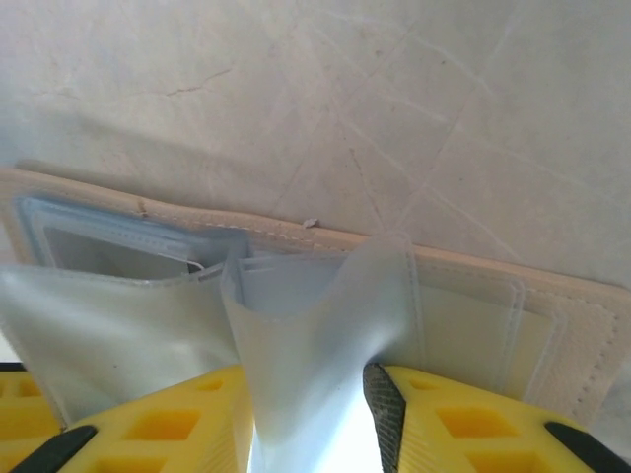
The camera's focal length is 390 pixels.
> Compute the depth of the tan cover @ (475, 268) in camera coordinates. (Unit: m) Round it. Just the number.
0.07
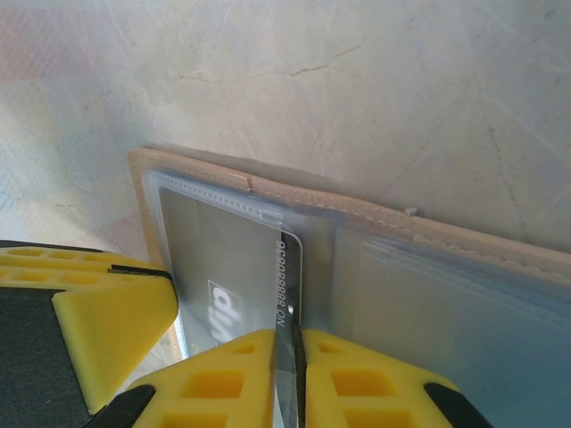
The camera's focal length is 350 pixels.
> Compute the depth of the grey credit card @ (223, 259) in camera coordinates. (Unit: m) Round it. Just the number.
0.11
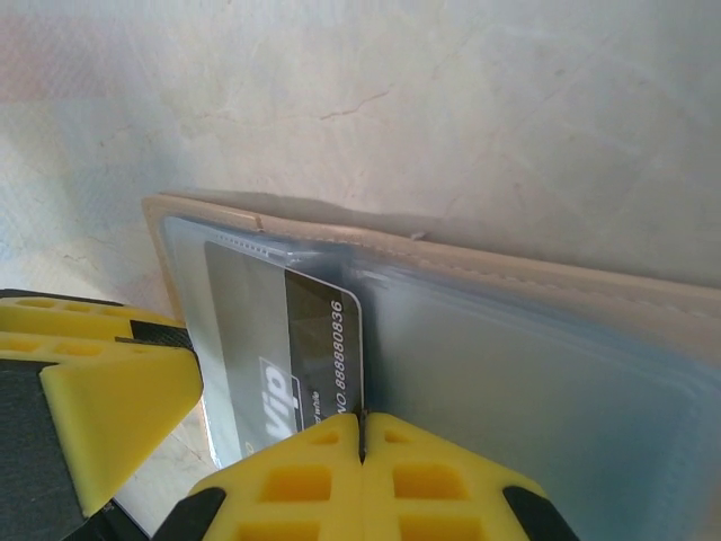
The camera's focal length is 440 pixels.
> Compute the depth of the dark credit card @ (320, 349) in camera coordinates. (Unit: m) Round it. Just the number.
0.10
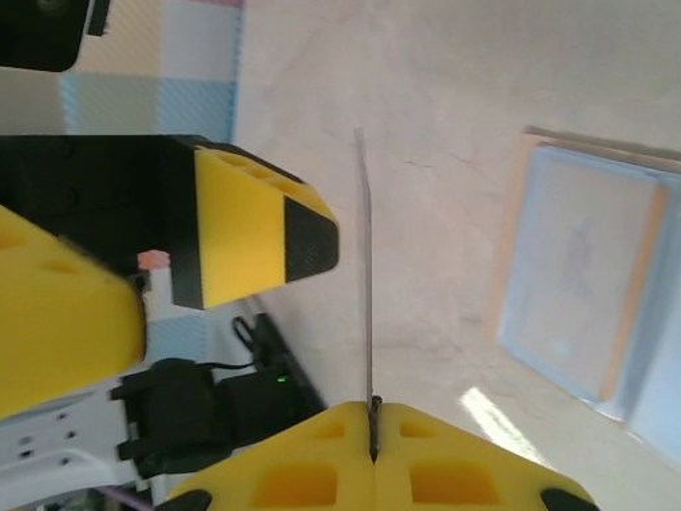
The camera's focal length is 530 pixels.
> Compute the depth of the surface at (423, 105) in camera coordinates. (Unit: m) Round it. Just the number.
0.30
